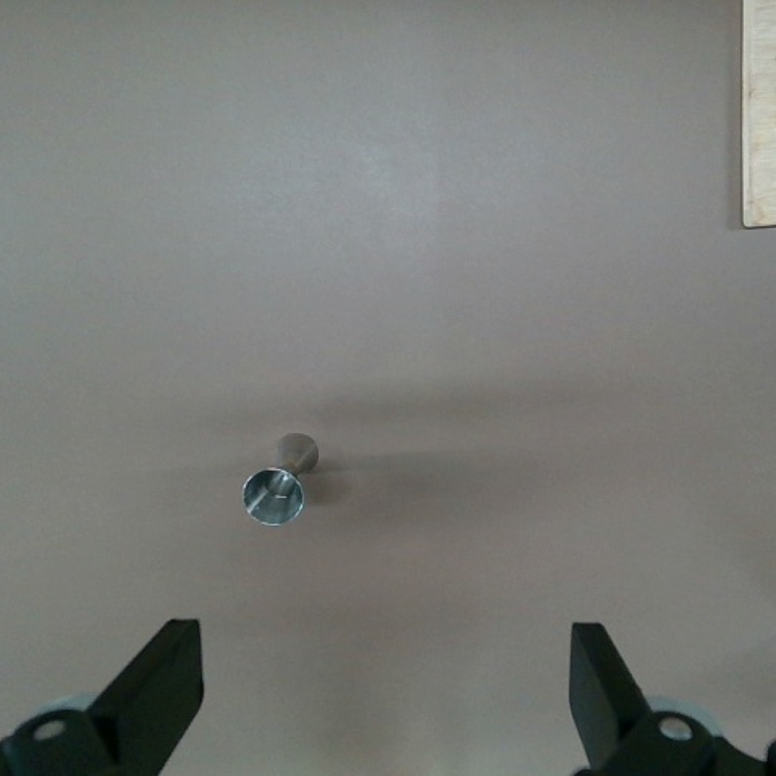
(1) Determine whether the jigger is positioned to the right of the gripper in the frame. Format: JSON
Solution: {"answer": false}
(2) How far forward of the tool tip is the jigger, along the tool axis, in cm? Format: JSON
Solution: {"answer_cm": 34.0}
